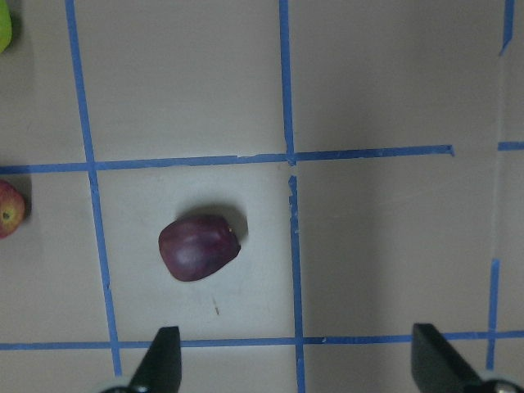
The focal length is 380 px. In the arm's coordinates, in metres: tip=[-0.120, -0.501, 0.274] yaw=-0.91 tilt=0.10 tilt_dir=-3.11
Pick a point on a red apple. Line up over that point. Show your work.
Red apple: at (11, 201)
Going straight down, the gripper lands at: (289, 201)
Offset right in the picture ≈ -0.313 m
Offset up in the picture ≈ 0.005 m
Picture right, in the arm's axes = (cos(yaw), sin(yaw)) = (cos(-0.91), sin(-0.91)) = (0.614, -0.790)
Picture up, in the arm's axes = (-sin(yaw), cos(yaw)) = (0.790, 0.614)
Move = offset right × picture right + offset up × picture up = -0.313 × (0.614, -0.790) + 0.005 × (0.790, 0.614) = (-0.188, 0.250) m
Target = tip + move = (-0.120, -0.501) + (-0.188, 0.250) = (-0.308, -0.251) m
Distance to move = √((-0.188)² + 0.250²) = 0.313 m
Lined up to begin with (within 0.02 m)? 0.313 ≥ 0.02, so no
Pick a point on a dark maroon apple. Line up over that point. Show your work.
Dark maroon apple: at (197, 245)
Going straight down, the gripper lands at: (289, 201)
Offset right in the picture ≈ -0.097 m
Offset up in the picture ≈ -0.037 m
Picture right, in the arm's axes = (cos(yaw), sin(yaw)) = (cos(-0.91), sin(-0.91)) = (0.614, -0.790)
Picture up, in the arm's axes = (-sin(yaw), cos(yaw)) = (0.790, 0.614)
Move = offset right × picture right + offset up × picture up = -0.097 × (0.614, -0.790) + (-0.037) × (0.790, 0.614) = (-0.089, 0.054) m
Target = tip + move = (-0.120, -0.501) + (-0.089, 0.054) = (-0.209, -0.447) m
Distance to move = √((-0.089)² + 0.054²) = 0.104 m
Lined up to begin with (within 0.02 m)? 0.104 ≥ 0.02, so no
